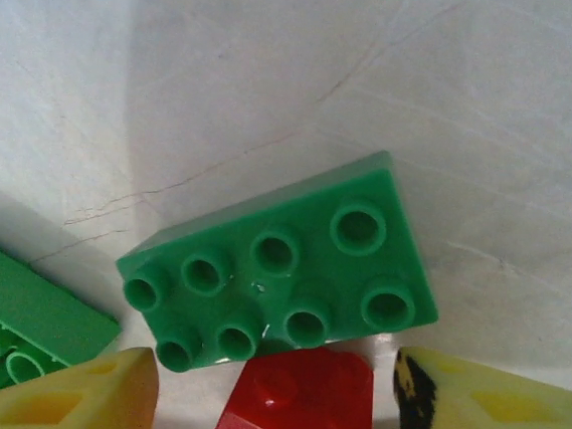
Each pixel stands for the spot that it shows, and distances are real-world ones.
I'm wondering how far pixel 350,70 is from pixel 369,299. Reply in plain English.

Straight-line distance, pixel 369,299 to pixel 350,70: 4.6 centimetres.

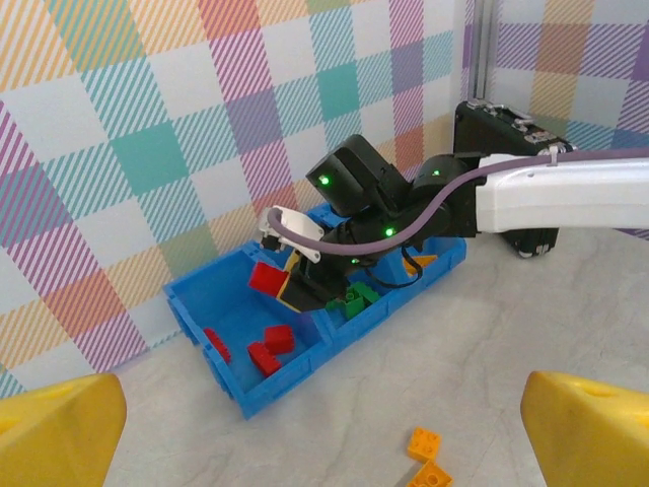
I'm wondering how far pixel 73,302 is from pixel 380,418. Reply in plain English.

Straight-line distance, pixel 380,418 to pixel 73,302: 48.0 centimetres.

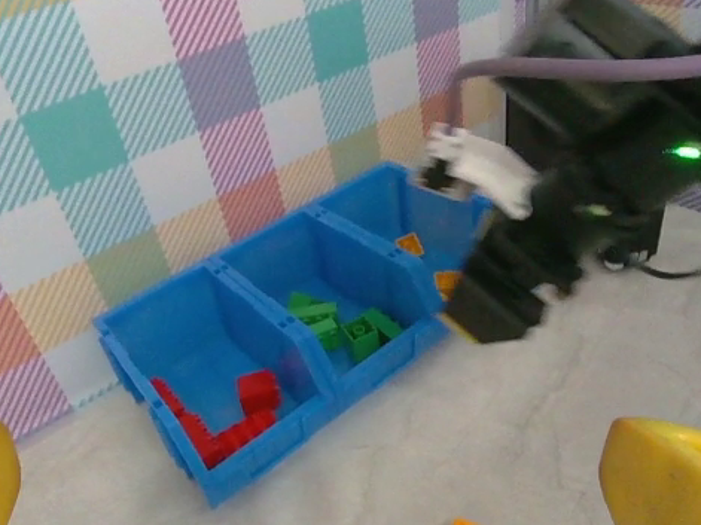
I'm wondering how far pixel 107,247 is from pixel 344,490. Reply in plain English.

Straight-line distance, pixel 344,490 to pixel 107,247: 37.0 centimetres.

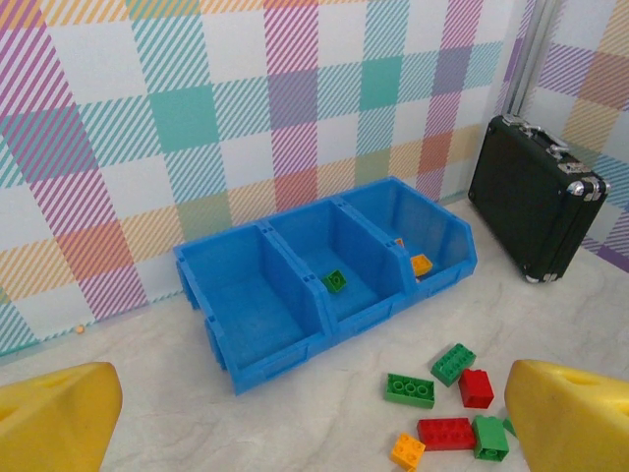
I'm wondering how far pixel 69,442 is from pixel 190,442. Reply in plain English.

Straight-line distance, pixel 190,442 to pixel 69,442: 47.7 centimetres.

